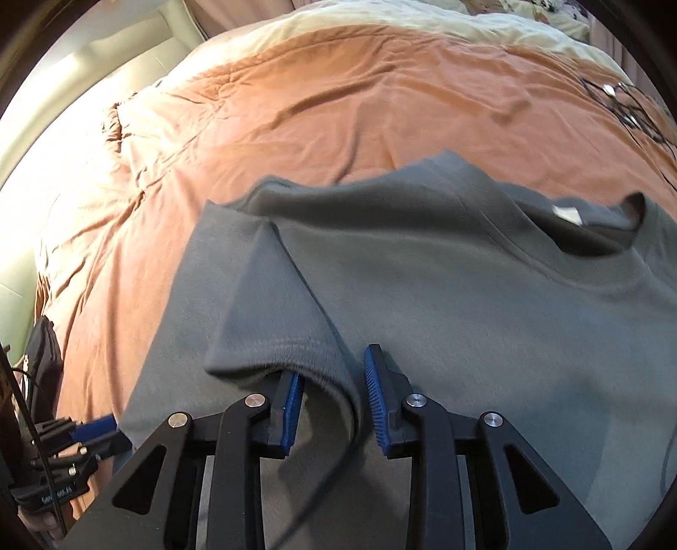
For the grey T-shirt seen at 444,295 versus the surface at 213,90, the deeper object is the surface at 213,90.
